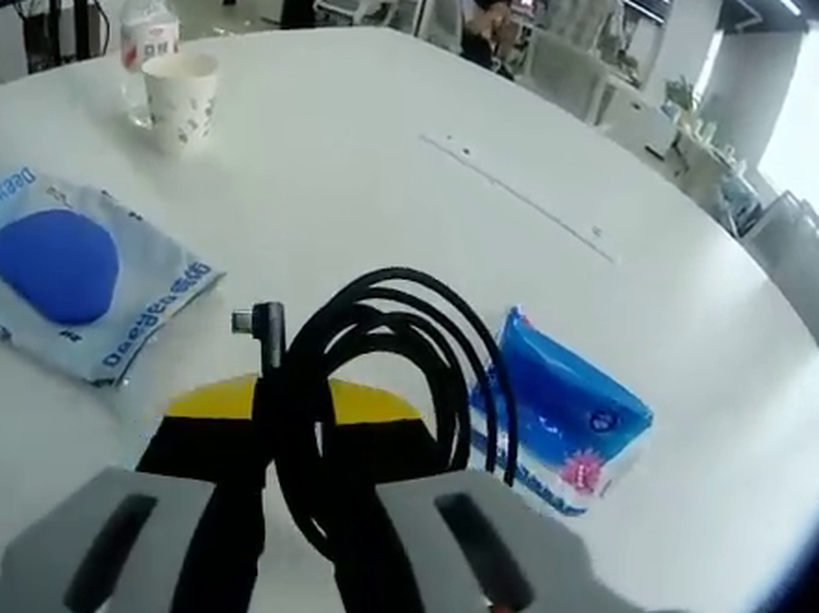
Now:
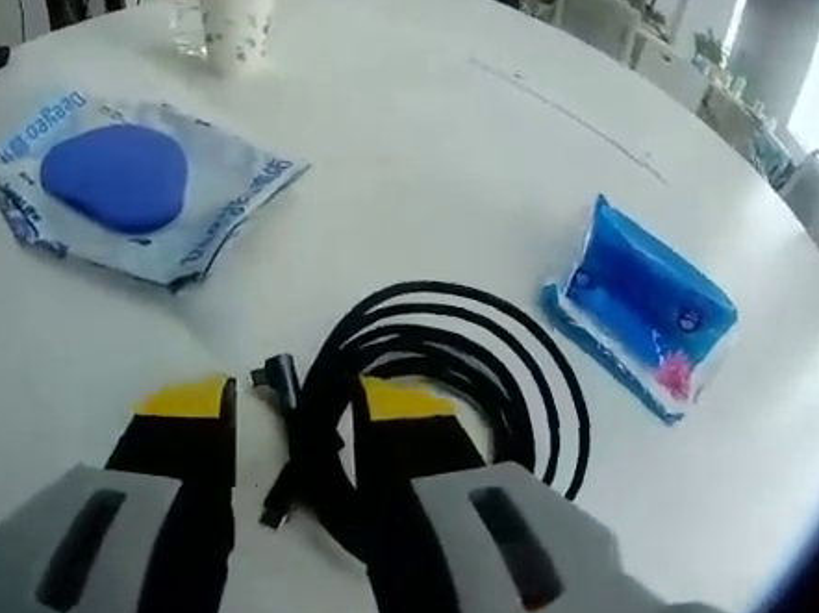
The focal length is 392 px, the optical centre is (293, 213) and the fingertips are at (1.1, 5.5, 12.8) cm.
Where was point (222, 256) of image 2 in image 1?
[138, 362]
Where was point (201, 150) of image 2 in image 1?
[131, 247]
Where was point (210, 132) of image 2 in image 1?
[141, 227]
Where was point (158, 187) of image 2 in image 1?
[90, 282]
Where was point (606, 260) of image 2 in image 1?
[519, 368]
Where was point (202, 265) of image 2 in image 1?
[118, 372]
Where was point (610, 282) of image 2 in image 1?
[522, 388]
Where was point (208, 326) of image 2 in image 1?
[126, 423]
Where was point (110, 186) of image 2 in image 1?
[48, 275]
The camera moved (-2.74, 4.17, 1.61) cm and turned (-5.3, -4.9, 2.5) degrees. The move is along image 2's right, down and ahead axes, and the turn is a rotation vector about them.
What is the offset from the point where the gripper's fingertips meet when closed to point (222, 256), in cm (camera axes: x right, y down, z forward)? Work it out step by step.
Same point in image 1: (138, 362)
Lens distortion: too large to triangulate
Estimated depth ≈ 19.0 cm
Right of the camera = (x - centre x) × depth / focal length = (222 - 293) × 19.0 / 392 = -3.4 cm
Down from the camera = (y - centre y) × depth / focal length = (256 - 213) × 19.0 / 392 = 2.1 cm
Offset = (right, down, depth) - fingertips = (-3.4, 2.1, 19.0) - (1.1, 5.5, 12.8) = (-4.5, -3.4, 6.2) cm
Would closing now pinch that exact spot? no
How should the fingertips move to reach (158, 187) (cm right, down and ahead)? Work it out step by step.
Same point in image 1: (90, 282)
Lens distortion: too large to triangulate
Estimated depth ≈ 20.7 cm
Right of the camera ≈ -7.5 cm
Down from the camera ≈ -1.4 cm
Offset = (right, down, depth) - fingertips = (-7.5, -1.4, 20.7) - (1.1, 5.5, 12.8) = (-8.6, -6.9, 7.9) cm
Would closing now pinch that exact spot? no
